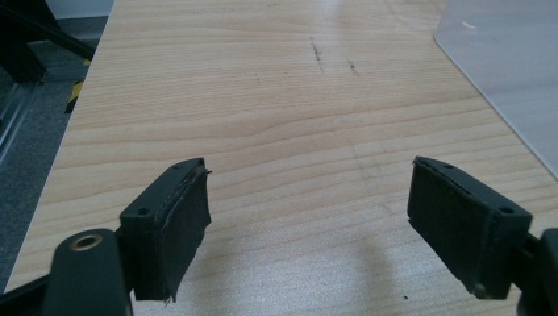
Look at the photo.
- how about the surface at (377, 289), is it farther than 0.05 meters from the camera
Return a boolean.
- true
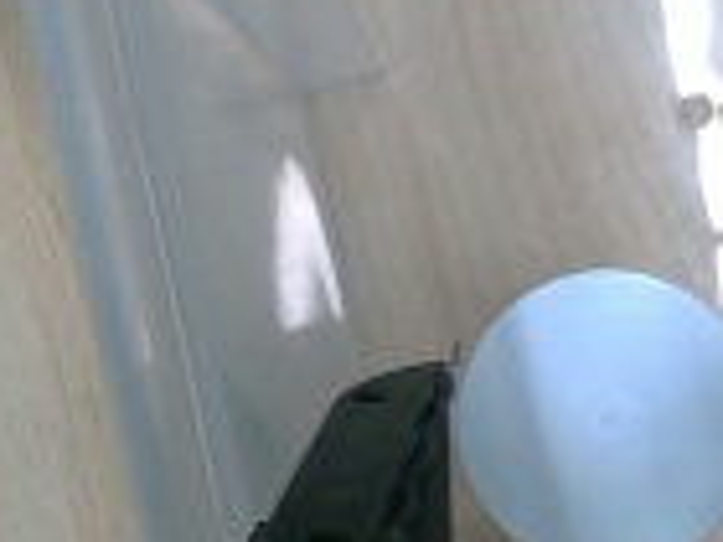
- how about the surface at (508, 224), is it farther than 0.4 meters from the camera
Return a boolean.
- false
